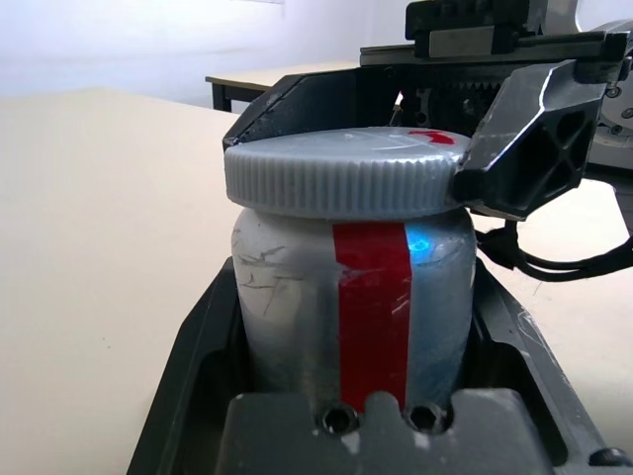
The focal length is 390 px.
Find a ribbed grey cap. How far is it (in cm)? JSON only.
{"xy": [372, 173], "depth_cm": 6.8}
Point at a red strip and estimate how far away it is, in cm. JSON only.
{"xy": [372, 249], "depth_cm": 7.0}
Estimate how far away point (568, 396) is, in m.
0.07
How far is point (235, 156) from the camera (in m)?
0.08
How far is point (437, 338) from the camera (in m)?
0.08
